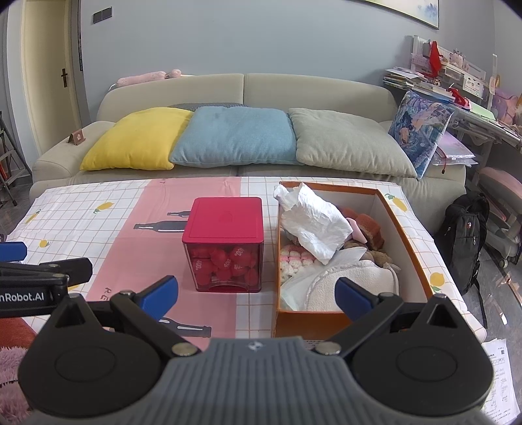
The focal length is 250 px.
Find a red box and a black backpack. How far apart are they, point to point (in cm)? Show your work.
Red box: at (223, 236), depth ≈ 35.7 cm
Black backpack: at (461, 236), depth ≈ 72.3 cm
Gap in the image plane ≈ 86.2 cm
Depth gap = 72.3 - 35.7 = 36.6 cm
Total distance = √(gap in the image plane² + depth gap²) = √(86.2² + 36.6²) = 93.6 cm
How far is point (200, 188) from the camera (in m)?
0.700
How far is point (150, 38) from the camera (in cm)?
119.5
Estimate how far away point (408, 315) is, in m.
0.075
